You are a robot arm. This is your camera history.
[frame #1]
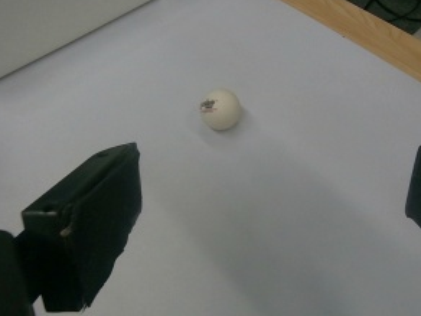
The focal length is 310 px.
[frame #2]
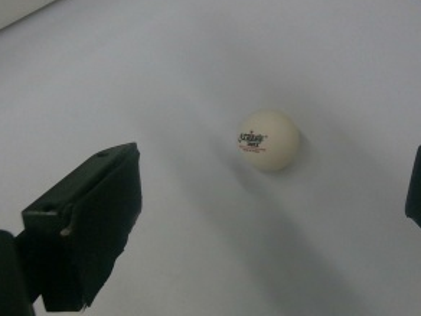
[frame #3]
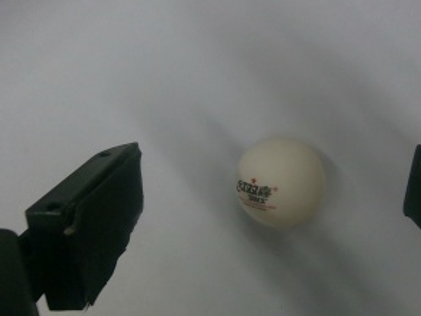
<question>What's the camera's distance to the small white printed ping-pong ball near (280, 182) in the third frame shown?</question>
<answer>12.2 cm</answer>
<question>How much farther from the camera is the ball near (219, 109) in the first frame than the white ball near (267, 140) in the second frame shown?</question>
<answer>10.3 cm</answer>
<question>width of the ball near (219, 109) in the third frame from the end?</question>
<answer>3.8 cm</answer>
